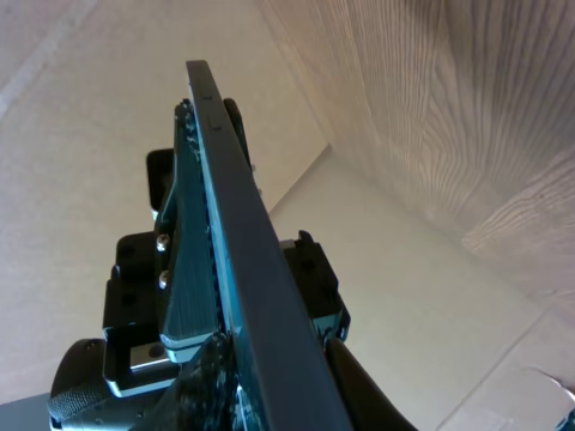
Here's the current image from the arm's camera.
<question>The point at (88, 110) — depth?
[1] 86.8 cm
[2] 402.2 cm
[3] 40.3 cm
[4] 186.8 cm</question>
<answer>[3] 40.3 cm</answer>
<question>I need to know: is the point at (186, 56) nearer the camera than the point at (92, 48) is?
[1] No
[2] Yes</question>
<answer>[1] No</answer>
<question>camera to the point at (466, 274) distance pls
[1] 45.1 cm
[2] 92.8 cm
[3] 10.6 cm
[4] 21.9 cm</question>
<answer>[2] 92.8 cm</answer>
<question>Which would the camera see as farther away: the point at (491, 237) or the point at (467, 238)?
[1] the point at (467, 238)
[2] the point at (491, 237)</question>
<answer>[1] the point at (467, 238)</answer>
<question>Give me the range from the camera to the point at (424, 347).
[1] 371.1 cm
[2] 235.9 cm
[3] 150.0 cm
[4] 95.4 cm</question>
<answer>[4] 95.4 cm</answer>
